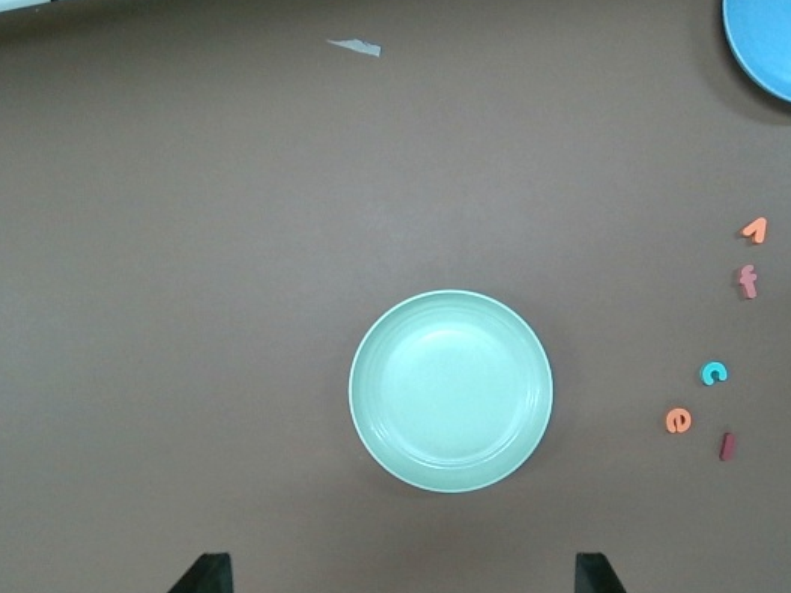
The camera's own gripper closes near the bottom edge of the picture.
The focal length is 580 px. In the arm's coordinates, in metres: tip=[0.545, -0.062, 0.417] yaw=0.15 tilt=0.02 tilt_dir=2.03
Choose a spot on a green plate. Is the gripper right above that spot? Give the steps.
Green plate: at (453, 385)
Spot straight below the gripper: (435, 380)
Error right in the image: about 0.017 m
Error up in the image: about -0.006 m
Image right, in the arm's axes = (cos(yaw), sin(yaw)) = (cos(0.15), sin(0.15)) = (0.989, 0.149)
Image up, in the arm's axes = (-sin(yaw), cos(yaw)) = (-0.149, 0.989)
Move = error right * image right + error up * image up = 0.017 * (0.989, 0.149) + (-0.006) * (-0.149, 0.989) = (0.018, -0.003) m
New position = tip + move = (0.545, -0.062) + (0.018, -0.003) = (0.563, -0.065) m
Length of the move = sqrt(0.018^2 + (-0.003)^2) = 0.018 m
Lined up (within 0.02 m)? 0.018 < 0.02, so yes
